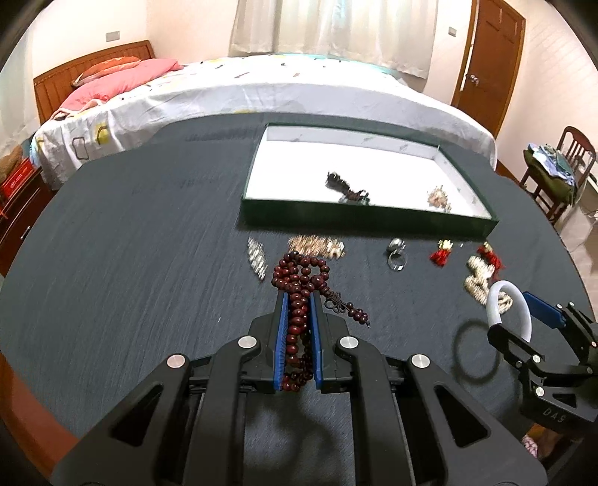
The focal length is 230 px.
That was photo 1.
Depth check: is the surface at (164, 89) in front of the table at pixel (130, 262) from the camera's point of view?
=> no
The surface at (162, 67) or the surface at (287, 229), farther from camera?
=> the surface at (162, 67)
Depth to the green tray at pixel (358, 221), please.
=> 22.4 centimeters
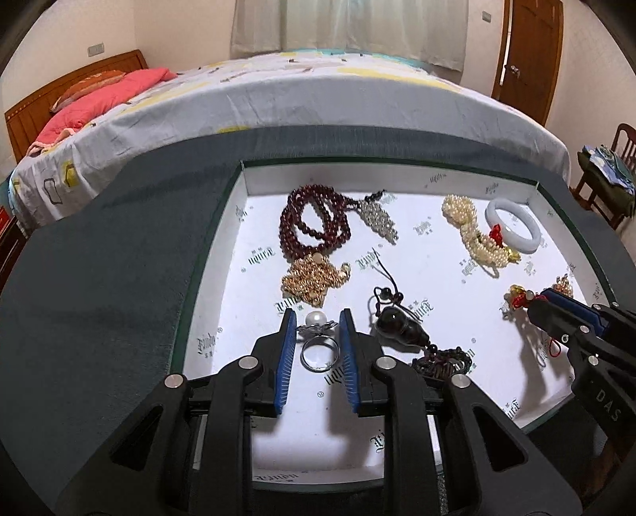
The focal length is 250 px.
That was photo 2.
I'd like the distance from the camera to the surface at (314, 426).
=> 9.4 centimeters
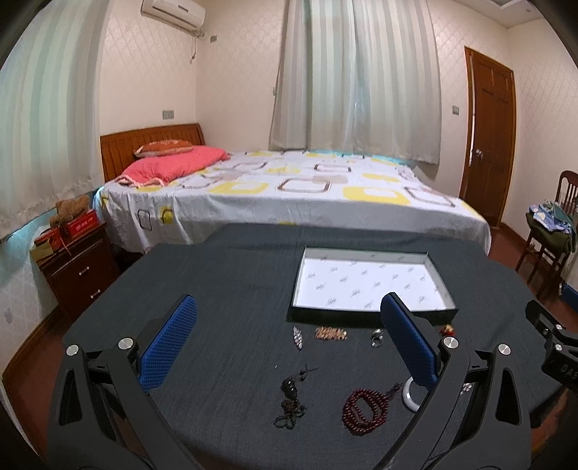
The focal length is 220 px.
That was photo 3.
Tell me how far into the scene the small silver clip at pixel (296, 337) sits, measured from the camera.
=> 33.1 centimeters
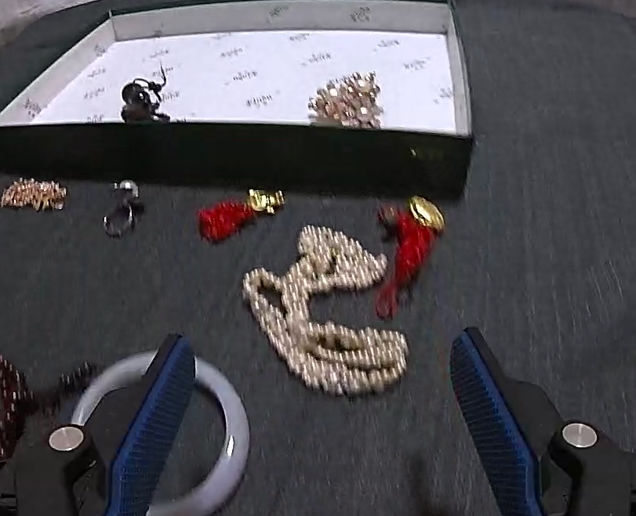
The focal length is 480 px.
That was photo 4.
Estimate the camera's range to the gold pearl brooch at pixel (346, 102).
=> 27.3 centimeters
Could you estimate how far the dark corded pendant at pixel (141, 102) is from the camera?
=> 30.1 centimeters
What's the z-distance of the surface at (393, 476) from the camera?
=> 14.6 centimeters
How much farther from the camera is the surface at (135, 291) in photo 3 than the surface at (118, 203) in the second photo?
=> 19.0 centimeters
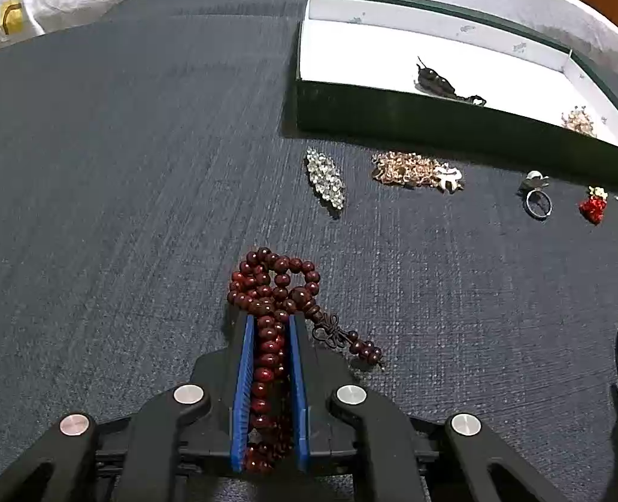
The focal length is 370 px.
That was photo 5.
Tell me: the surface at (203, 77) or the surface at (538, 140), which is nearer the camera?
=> the surface at (538, 140)
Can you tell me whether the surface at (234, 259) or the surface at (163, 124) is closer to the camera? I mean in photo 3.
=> the surface at (234, 259)
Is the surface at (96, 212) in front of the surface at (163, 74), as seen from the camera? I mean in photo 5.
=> yes
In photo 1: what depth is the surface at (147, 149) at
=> 34.9 centimeters
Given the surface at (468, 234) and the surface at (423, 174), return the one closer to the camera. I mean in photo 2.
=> the surface at (468, 234)
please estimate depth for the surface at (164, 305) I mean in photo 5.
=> 14.2 centimeters
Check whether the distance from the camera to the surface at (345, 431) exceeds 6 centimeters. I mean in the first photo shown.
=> yes
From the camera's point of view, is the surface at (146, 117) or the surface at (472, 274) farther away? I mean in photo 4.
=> the surface at (146, 117)
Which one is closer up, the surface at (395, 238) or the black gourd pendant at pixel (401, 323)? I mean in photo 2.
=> the black gourd pendant at pixel (401, 323)
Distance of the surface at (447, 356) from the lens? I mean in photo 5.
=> 14.0 centimeters
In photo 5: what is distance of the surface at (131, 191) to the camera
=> 17.5 centimeters
